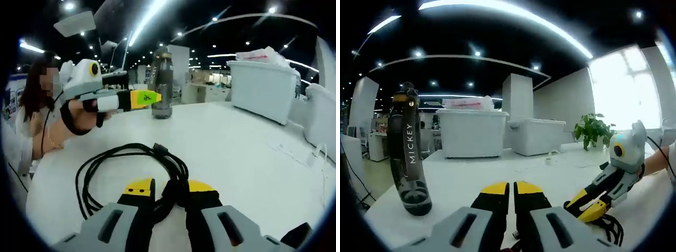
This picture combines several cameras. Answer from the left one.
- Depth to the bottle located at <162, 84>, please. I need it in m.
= 0.323
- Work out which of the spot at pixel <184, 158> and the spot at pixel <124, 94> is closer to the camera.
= spot at pixel <124, 94>
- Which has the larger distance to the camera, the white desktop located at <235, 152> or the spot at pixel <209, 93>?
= spot at pixel <209, 93>
